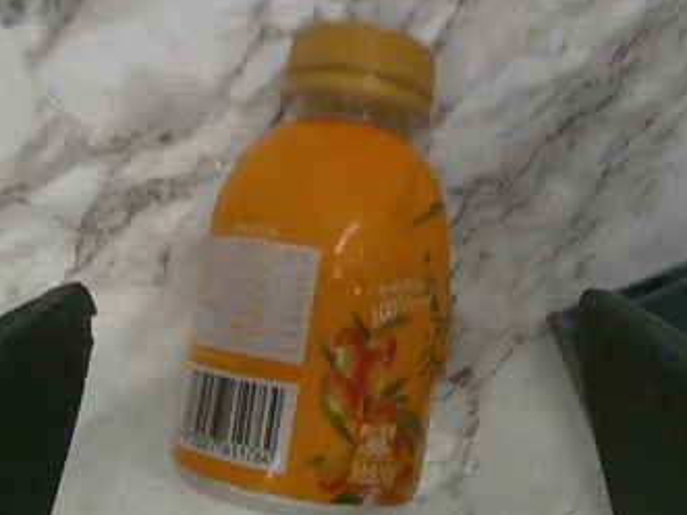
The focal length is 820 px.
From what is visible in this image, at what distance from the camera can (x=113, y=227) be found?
0.24 m

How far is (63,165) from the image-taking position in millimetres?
242

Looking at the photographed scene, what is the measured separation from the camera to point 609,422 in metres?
0.13

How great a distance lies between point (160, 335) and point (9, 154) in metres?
0.07

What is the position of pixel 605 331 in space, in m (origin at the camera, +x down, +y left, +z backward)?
(0.012, -0.043, -0.132)

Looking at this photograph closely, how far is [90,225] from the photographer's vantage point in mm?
244

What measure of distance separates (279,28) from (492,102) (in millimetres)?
67

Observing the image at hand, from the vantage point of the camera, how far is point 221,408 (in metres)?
0.19

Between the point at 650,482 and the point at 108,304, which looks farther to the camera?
the point at 108,304

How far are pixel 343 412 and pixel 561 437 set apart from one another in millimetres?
96

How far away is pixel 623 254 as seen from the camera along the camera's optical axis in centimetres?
24.4

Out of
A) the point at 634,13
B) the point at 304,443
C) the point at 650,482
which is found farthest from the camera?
the point at 634,13

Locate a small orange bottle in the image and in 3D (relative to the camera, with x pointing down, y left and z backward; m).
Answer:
(316, 320), at (0.014, 0.006, -0.184)

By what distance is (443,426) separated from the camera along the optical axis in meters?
0.25

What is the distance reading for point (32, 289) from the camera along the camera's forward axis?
246mm

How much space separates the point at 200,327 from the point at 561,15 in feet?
0.46

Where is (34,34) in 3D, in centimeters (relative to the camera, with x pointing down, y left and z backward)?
(-6.6, 9.1, -23.8)

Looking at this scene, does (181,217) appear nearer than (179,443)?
No
